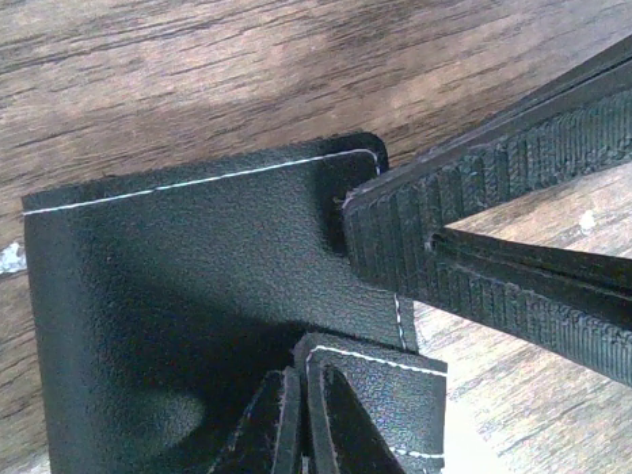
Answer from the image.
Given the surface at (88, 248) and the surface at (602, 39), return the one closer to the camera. surface at (88, 248)
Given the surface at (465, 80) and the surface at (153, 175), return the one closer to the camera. surface at (153, 175)
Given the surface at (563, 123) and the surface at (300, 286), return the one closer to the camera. surface at (563, 123)
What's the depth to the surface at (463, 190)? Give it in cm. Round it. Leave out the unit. 8
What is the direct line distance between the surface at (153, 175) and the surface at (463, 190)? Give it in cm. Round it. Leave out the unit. 5
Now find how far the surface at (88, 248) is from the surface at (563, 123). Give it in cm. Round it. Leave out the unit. 7
